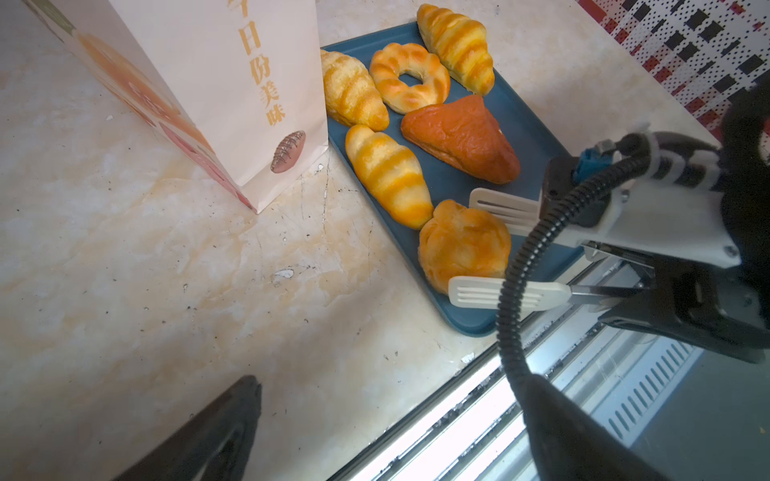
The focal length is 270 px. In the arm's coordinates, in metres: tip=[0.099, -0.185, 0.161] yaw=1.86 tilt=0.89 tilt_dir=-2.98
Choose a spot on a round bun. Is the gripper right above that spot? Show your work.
Round bun: at (462, 245)
Spot straight below the gripper: (360, 377)
Offset right in the image ~ 0.083 m
Offset up in the image ~ 0.100 m
Image right, in the arm's axes = (cos(yaw), sin(yaw)) = (cos(1.86), sin(1.86)) = (-0.285, 0.958)
Image up, in the arm's axes = (-sin(yaw), cos(yaw)) = (-0.958, -0.285)
Move = offset right * image right + offset up * image up = 0.083 * (-0.285, 0.958) + 0.100 * (-0.958, -0.285) = (-0.119, 0.051) m
Goal = tip + move = (0.099, -0.185) + (-0.119, 0.051) = (-0.020, -0.134) m
Length of the move = sqrt((-0.119)**2 + 0.051**2) = 0.129 m
Lined up (within 0.02 m)? 0.129 >= 0.02, so no
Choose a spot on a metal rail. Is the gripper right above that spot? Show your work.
Metal rail: at (480, 415)
Spot straight below the gripper: (360, 377)
Offset right in the image ~ 0.108 m
Offset up in the image ~ -0.030 m
Image right, in the arm's axes = (cos(yaw), sin(yaw)) = (cos(1.86), sin(1.86)) = (-0.285, 0.958)
Image up, in the arm's axes = (-sin(yaw), cos(yaw)) = (-0.958, -0.285)
Move = offset right * image right + offset up * image up = 0.108 * (-0.285, 0.958) + (-0.030) * (-0.958, -0.285) = (-0.002, 0.112) m
Goal = tip + move = (0.099, -0.185) + (-0.002, 0.112) = (0.097, -0.073) m
Length of the move = sqrt((-0.002)**2 + 0.112**2) = 0.112 m
Lined up (within 0.02 m)? 0.112 >= 0.02, so no
